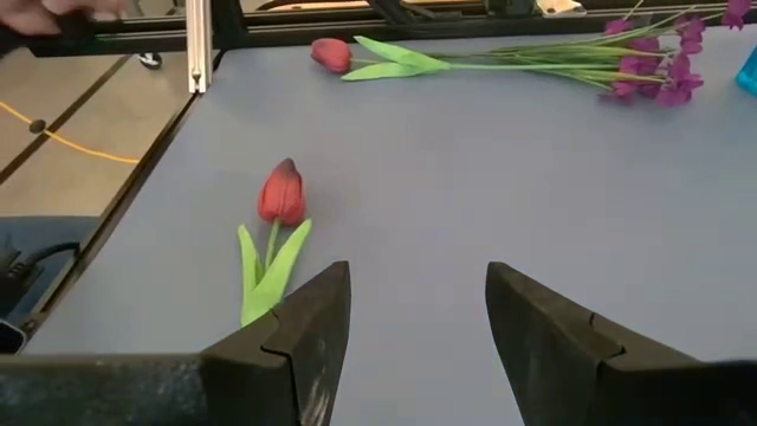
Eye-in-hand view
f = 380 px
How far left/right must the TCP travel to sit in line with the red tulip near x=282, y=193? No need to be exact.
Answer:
8 cm left
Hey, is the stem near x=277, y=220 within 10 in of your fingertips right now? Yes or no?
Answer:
yes
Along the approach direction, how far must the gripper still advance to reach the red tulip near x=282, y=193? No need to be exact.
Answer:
16 cm
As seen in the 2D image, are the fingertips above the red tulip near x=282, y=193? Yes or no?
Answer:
no
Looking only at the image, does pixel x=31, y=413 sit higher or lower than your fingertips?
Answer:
lower
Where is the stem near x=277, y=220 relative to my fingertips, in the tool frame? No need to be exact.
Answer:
9 cm left, then 4 cm down, then 15 cm forward
